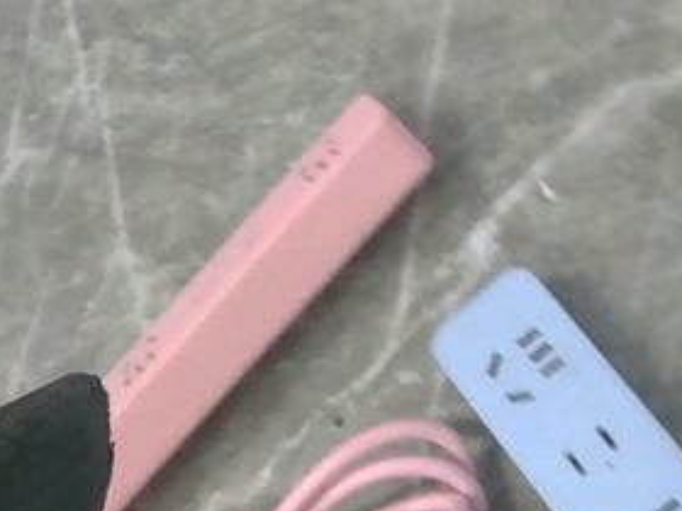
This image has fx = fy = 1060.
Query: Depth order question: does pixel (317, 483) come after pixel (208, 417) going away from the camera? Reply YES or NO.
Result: NO
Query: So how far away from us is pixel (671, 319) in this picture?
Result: 351 millimeters
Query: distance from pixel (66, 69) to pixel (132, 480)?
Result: 196 millimeters
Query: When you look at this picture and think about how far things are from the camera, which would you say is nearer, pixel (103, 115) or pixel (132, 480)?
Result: Pixel (132, 480)
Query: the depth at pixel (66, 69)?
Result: 486 millimeters
